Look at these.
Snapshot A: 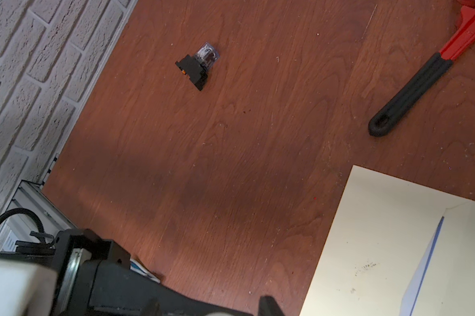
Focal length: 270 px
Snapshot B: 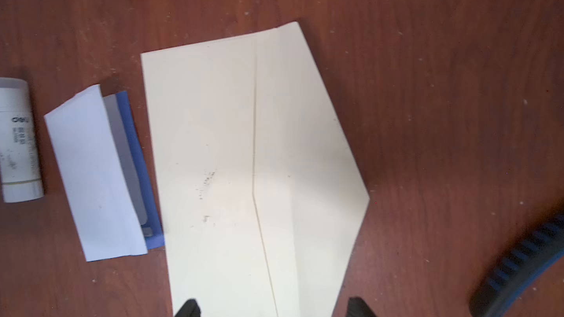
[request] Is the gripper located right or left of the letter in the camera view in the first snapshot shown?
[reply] left
